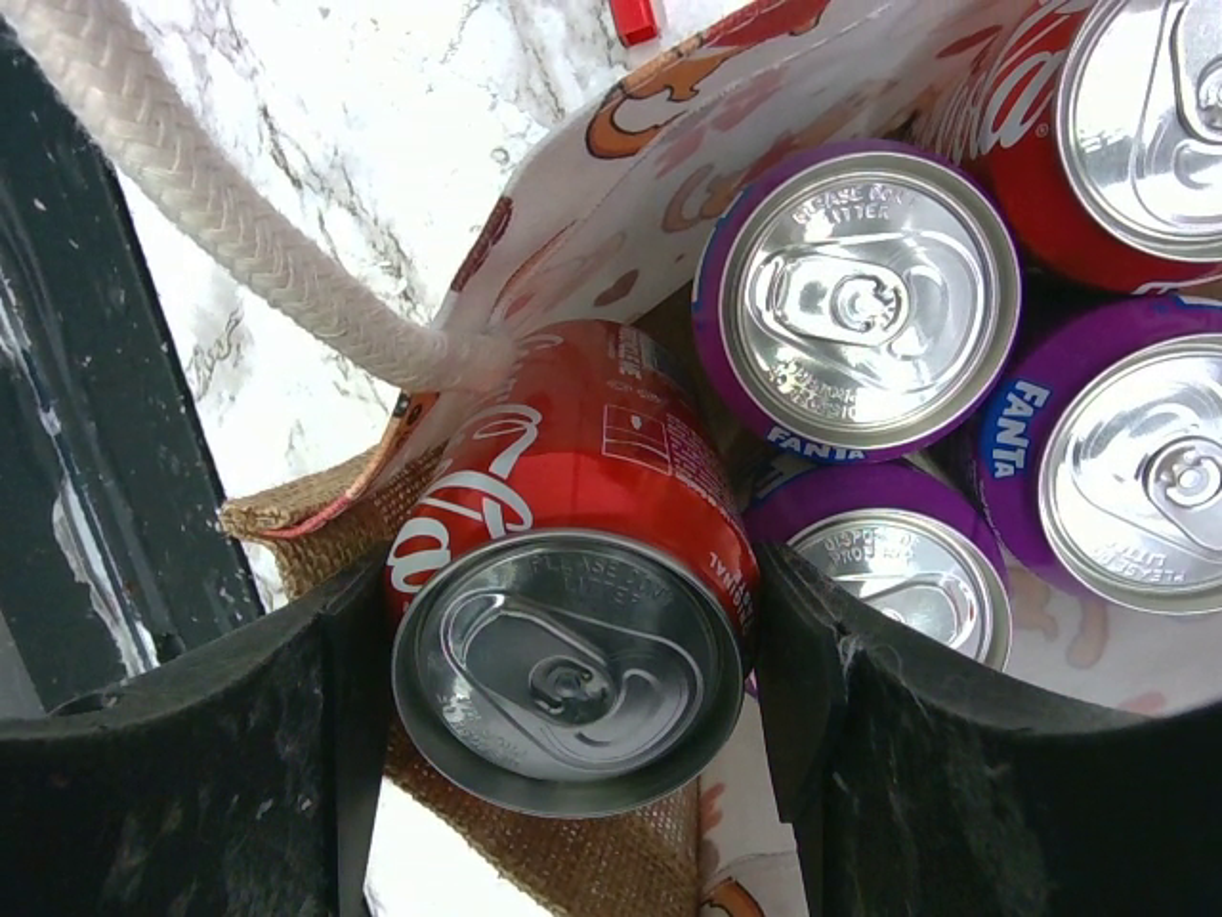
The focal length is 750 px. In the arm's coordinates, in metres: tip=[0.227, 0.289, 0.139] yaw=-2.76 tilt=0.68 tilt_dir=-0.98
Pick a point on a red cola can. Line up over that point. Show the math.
Red cola can: pixel (569, 568)
Where the gripper would land: (580, 554)
Gap right in the picture ≈ 0.006 m
Gap up in the picture ≈ 0.012 m
Picture right, in the arm's axes = (cos(yaw), sin(yaw)) = (cos(-2.76), sin(-2.76)) = (-0.928, -0.372)
Picture up, in the arm's axes = (-sin(yaw), cos(yaw)) = (0.372, -0.928)
Move = gap right · picture right + gap up · picture up = 0.006 · (-0.928, -0.372) + 0.012 · (0.372, -0.928) = (-0.001, -0.013) m
Goal = tip + move = (0.227, 0.289) + (-0.001, -0.013) = (0.226, 0.276) m
Distance to move = √((-0.001)² + (-0.013)²) = 0.013 m
Already lined up (within 0.02 m)? 0.013 < 0.02, so yes
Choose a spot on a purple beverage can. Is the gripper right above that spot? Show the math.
Purple beverage can: pixel (860, 291)
Where the gripper would land: (580, 554)
Gap right in the picture ≈ 0.051 m
Gap up in the picture ≈ 0.050 m
Picture right, in the arm's axes = (cos(yaw), sin(yaw)) = (cos(-2.76), sin(-2.76)) = (-0.928, -0.372)
Picture up, in the arm's axes = (-sin(yaw), cos(yaw)) = (0.372, -0.928)
Move = gap right · picture right + gap up · picture up = 0.051 · (-0.928, -0.372) + 0.050 · (0.372, -0.928) = (-0.029, -0.065) m
Goal = tip + move = (0.227, 0.289) + (-0.029, -0.065) = (0.198, 0.224) m
Distance to move = √((-0.029)² + (-0.065)²) = 0.071 m
Lined up (within 0.02 m)? 0.071 ≥ 0.02, so no
